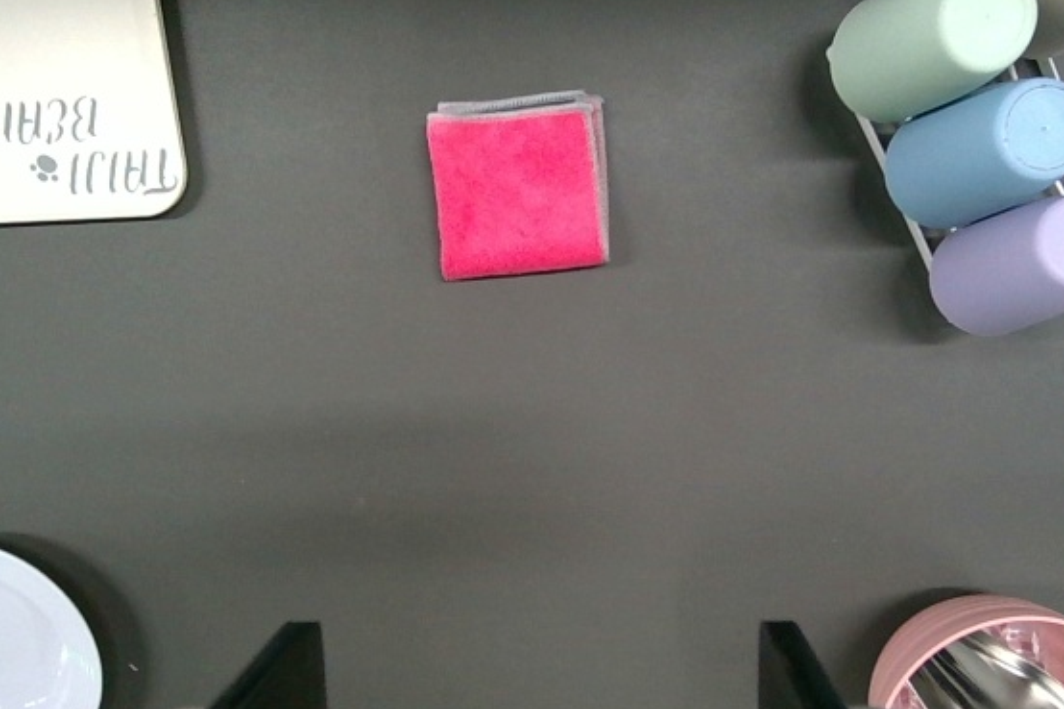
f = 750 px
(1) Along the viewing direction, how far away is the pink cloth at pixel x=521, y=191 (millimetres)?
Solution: About 524 mm.
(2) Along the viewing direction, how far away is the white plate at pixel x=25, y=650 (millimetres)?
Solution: About 619 mm.
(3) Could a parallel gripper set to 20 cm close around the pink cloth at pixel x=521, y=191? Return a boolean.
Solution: True
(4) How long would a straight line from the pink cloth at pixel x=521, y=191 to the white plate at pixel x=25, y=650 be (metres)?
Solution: They're about 0.565 m apart.
